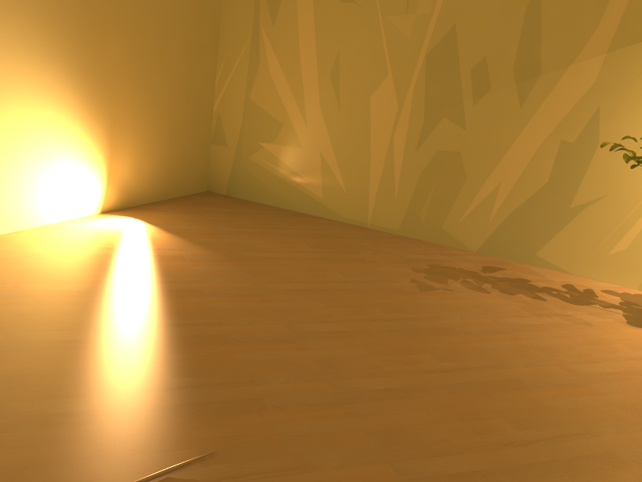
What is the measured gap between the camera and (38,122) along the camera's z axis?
276cm

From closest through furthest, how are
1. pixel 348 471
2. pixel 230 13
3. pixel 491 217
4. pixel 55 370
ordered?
pixel 348 471 < pixel 55 370 < pixel 491 217 < pixel 230 13

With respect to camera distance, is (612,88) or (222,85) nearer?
(612,88)

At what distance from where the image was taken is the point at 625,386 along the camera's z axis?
2023 mm

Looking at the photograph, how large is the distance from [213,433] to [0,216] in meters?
1.64

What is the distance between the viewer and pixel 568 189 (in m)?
3.14

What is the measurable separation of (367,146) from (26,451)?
2.49 m

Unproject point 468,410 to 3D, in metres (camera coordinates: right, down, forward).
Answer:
(0.39, 0.45, 1.75)

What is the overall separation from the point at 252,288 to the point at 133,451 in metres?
1.09

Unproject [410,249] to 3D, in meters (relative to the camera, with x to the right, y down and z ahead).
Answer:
(0.44, 0.04, 3.29)

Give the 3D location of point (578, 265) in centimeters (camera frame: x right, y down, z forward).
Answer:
(124, 12, 319)

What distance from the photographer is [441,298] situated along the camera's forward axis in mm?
2616

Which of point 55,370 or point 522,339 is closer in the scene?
point 55,370

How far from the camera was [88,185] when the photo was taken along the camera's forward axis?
3.09 meters

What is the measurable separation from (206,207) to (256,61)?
847 millimetres

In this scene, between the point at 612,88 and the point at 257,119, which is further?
the point at 257,119

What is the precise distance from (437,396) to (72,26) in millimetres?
2112

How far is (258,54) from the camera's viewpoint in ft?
12.1

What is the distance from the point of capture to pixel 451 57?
3260mm

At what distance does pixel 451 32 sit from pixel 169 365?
2216mm

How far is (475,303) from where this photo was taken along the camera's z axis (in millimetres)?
2614

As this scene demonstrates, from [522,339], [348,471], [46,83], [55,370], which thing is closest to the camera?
[348,471]

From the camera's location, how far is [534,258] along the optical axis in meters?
3.27
